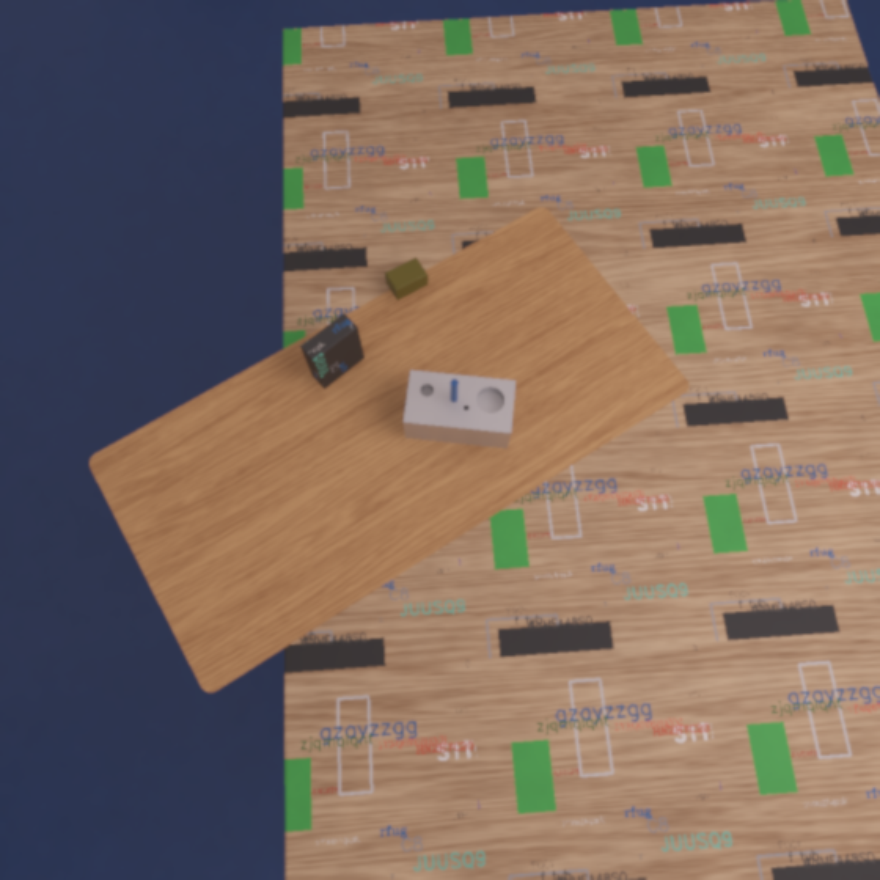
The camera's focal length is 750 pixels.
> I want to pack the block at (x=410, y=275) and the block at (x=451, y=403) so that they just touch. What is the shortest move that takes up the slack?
0.110m
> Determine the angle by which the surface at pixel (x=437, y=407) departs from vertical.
90°
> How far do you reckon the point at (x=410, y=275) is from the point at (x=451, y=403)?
0.173m
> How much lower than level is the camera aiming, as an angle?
71°
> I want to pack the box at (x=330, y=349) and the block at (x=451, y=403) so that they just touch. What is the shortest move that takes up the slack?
0.065m
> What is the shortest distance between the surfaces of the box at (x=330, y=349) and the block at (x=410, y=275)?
0.075m
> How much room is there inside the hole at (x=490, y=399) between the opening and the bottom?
0.013m
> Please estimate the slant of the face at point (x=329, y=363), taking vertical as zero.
0°
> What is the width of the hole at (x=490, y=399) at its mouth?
0.029m
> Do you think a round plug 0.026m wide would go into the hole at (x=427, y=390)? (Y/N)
N
